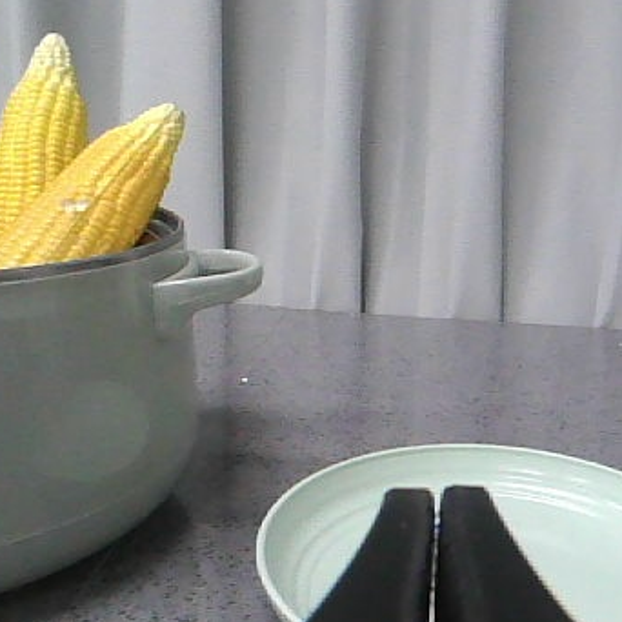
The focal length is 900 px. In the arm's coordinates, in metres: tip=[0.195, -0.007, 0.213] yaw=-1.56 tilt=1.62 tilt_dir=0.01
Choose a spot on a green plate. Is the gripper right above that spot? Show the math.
Green plate: pixel (586, 557)
Spot straight below the gripper: below the picture
Error right in the picture ≈ 0.076 m
Error up in the picture ≈ 0.244 m
Picture right, in the arm's axes = (cos(yaw), sin(yaw)) = (cos(-1.56), sin(-1.56)) = (0.011, -1.000)
Picture up, in the arm's axes = (-sin(yaw), cos(yaw)) = (1.000, 0.011)
Move = error right × picture right + error up × picture up = 0.076 × (0.011, -1.000) + 0.244 × (1.000, 0.011) = (0.245, -0.073) m
New position = tip + move = (0.195, -0.007) + (0.245, -0.073) = (0.440, -0.080) m
Distance to move = √(0.245² + (-0.073)²) = 0.256 m
Lined up (within 0.02 m)? 0.256 ≥ 0.02, so no
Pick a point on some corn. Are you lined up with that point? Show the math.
Corn: pixel (31, 159)
Spot straight below the gripper: below the picture
Error right in the picture ≈ -0.198 m
Error up in the picture ≈ 0.350 m
Picture right, in the arm's axes = (cos(yaw), sin(yaw)) = (cos(-1.56), sin(-1.56)) = (0.011, -1.000)
Picture up, in the arm's axes = (-sin(yaw), cos(yaw)) = (1.000, 0.011)
Move = error right × picture right + error up × picture up = -0.198 × (0.011, -1.000) + 0.350 × (1.000, 0.011) = (0.348, 0.202) m
New position = tip + move = (0.195, -0.007) + (0.348, 0.202) = (0.543, 0.195) m
Distance to move = √(0.348² + 0.202²) = 0.402 m
Lined up (within 0.02 m)? 0.402 ≥ 0.02, so no
